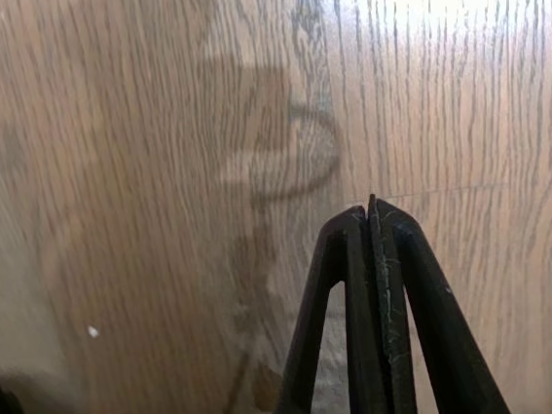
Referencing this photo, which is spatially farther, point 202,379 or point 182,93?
point 202,379

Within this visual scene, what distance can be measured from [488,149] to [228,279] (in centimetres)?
22.5

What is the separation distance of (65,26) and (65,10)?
11mm

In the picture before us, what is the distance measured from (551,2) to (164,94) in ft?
0.909

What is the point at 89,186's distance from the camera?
485 mm

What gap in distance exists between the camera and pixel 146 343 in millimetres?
529

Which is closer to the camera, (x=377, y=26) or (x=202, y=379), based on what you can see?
(x=377, y=26)

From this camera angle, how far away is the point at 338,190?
477mm

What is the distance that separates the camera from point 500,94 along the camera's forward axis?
447mm

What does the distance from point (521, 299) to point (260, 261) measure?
0.216 m

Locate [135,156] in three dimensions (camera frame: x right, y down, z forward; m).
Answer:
(-0.105, -0.038, 0.475)

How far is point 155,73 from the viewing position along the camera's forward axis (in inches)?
17.88

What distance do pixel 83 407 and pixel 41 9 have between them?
12.99 inches

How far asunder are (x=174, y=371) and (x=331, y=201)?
0.203 metres

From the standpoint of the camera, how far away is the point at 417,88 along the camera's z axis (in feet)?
1.470

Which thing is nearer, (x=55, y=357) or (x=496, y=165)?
(x=496, y=165)

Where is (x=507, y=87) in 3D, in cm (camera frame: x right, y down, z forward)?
(16.5, -8.7, 44.5)

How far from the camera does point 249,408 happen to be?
1.790 feet

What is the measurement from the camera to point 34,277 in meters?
0.513

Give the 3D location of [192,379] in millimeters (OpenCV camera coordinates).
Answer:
(-74, 148, 538)

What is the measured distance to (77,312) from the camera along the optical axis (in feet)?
1.713
